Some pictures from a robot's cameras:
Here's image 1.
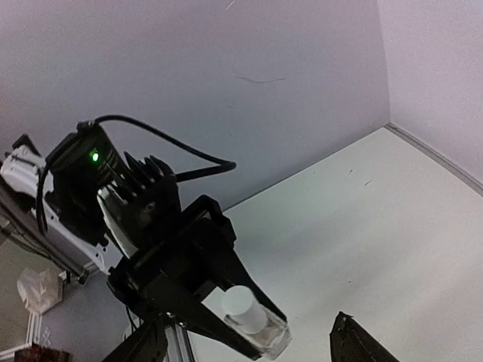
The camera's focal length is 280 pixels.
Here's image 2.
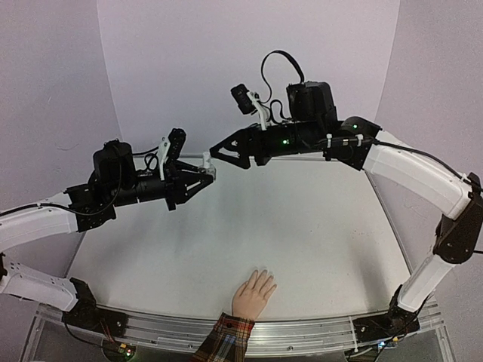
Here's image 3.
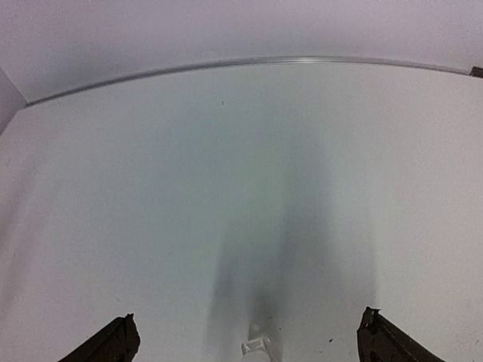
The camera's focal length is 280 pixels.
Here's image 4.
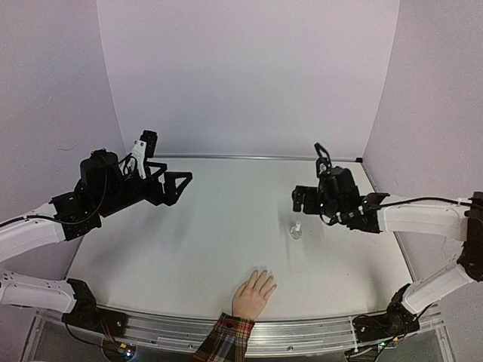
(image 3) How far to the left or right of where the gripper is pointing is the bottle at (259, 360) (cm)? 0.6 cm right.
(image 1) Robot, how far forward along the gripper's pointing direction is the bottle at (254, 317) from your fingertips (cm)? 2.9 cm.
